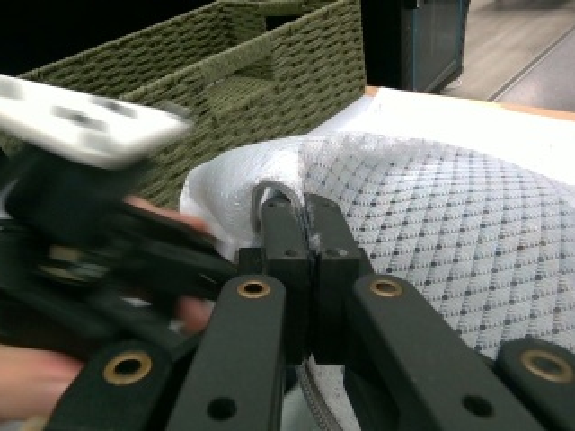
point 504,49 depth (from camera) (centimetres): 219
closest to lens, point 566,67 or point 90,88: point 90,88
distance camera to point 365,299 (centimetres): 7
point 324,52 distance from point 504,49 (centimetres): 224
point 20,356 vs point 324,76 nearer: point 20,356
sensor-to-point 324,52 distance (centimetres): 42
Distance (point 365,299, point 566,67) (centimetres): 234
